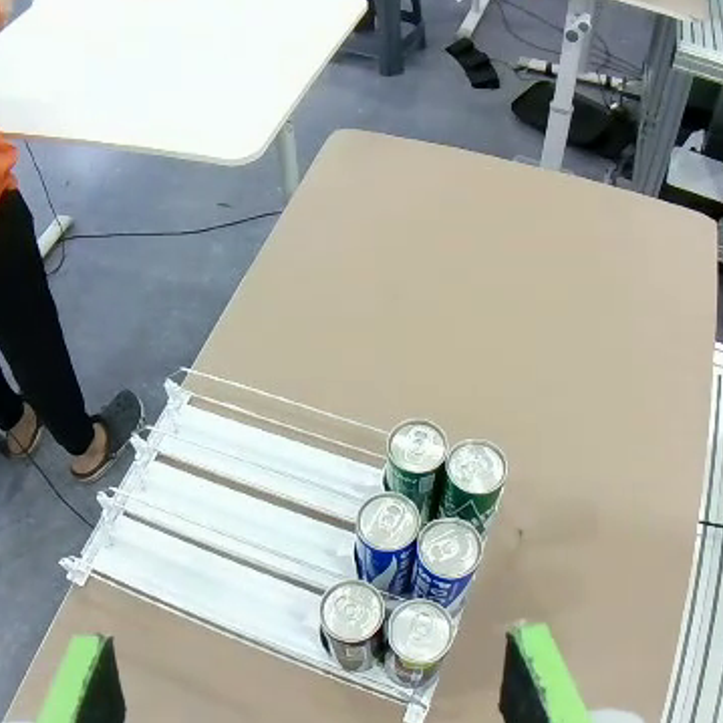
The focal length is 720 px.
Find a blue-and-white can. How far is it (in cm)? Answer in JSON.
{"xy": [387, 522], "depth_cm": 56.9}
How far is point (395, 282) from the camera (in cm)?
89.0
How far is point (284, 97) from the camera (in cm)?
113.3
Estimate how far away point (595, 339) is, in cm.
82.5
